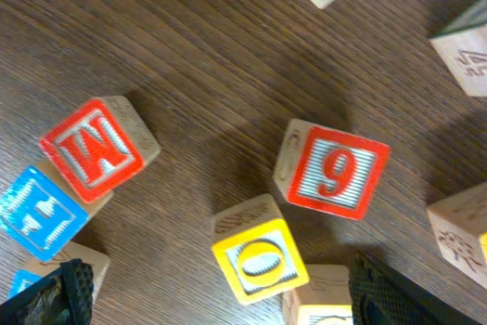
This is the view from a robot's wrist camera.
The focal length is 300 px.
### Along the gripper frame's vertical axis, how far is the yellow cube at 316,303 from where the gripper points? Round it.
down 3 cm

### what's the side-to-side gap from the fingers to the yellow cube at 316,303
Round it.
right 4 cm

